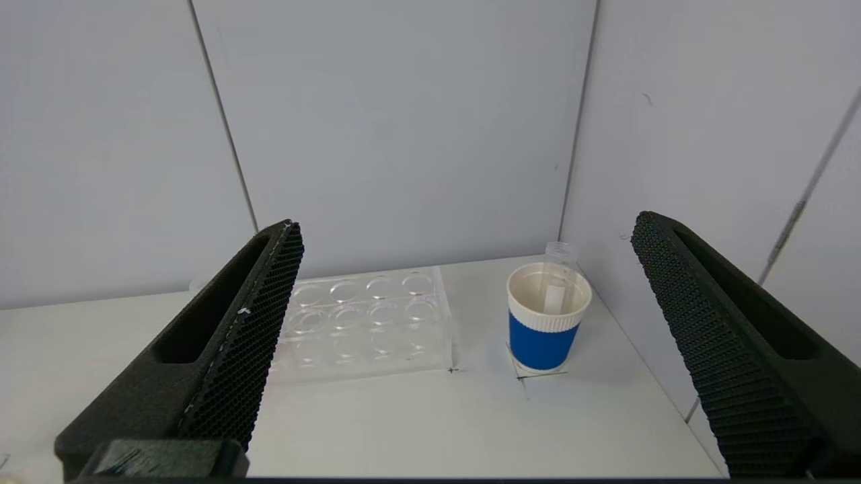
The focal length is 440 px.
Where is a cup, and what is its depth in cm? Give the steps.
Pixel: (542, 331)
Edge pixels: (509, 309), (577, 328)
Size in the image = √((577 − 509)² + (328 − 309)²) = 71 px
Physical size ≈ 6.3 cm
Distance from the camera = focal length × physical size / size in the image = 440 × 6.3 / 71 = 39.0 cm
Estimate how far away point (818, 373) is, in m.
0.073
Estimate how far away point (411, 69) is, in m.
0.458
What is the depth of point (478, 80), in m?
0.476
